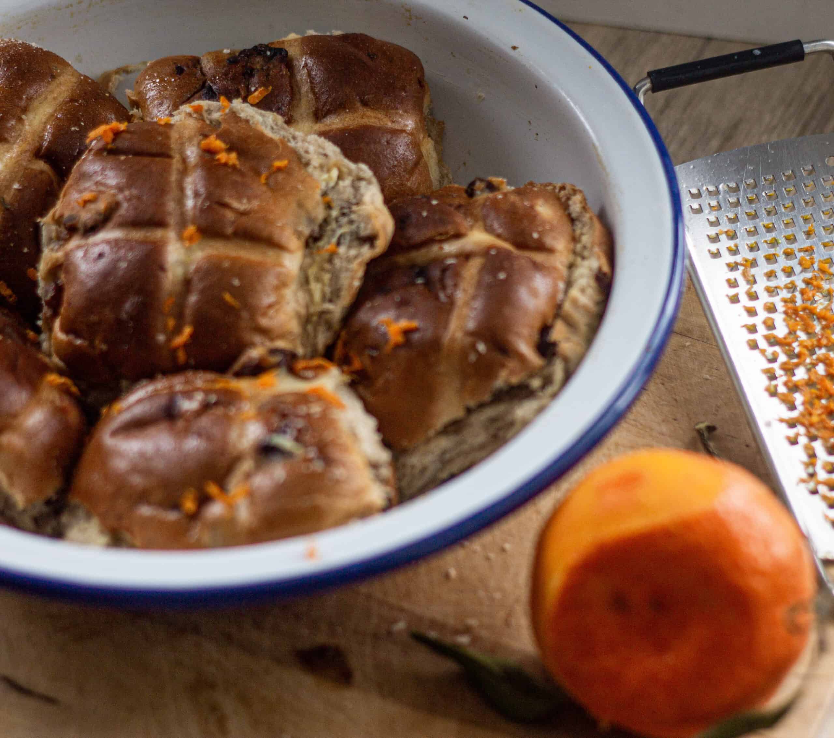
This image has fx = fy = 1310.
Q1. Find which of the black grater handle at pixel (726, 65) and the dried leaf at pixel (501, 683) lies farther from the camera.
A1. the black grater handle

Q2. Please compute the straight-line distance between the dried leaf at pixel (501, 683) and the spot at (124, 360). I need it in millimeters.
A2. about 132 mm

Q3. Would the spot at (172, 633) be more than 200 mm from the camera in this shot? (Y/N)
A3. Y

